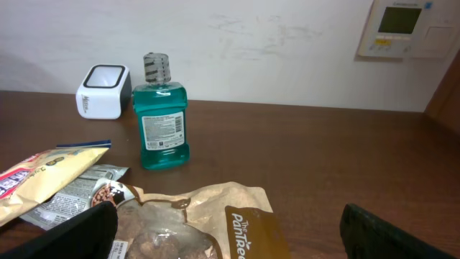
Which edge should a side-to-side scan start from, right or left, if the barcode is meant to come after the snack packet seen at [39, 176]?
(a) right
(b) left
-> (b) left
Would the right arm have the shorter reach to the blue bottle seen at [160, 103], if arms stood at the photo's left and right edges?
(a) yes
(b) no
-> (b) no
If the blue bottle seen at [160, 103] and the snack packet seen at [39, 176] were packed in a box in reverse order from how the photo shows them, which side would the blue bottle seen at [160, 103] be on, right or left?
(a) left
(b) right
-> (a) left
